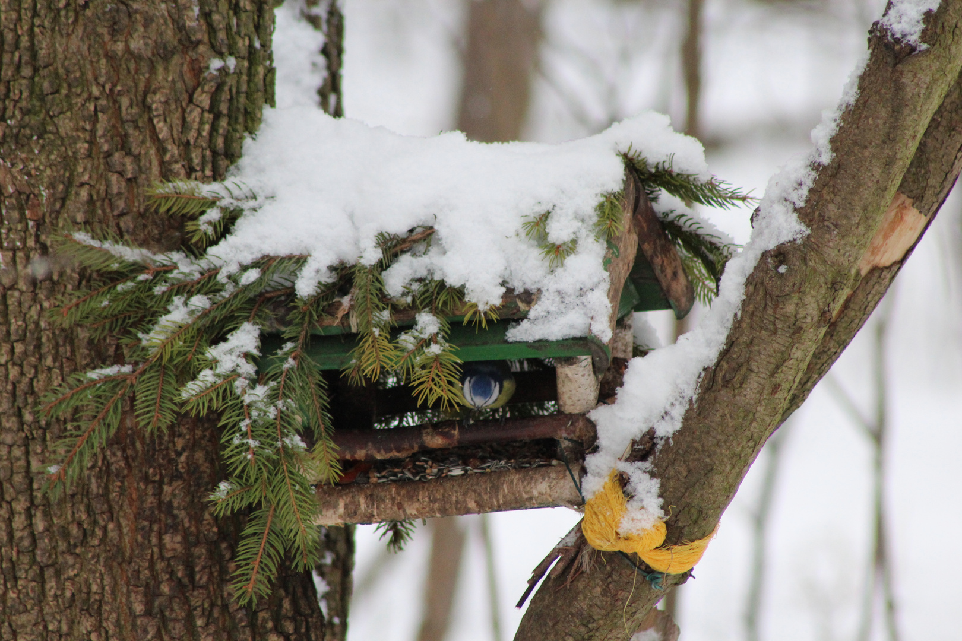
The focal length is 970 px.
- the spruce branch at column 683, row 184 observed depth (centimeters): 57.8
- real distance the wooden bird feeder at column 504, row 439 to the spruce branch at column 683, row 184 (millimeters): 186
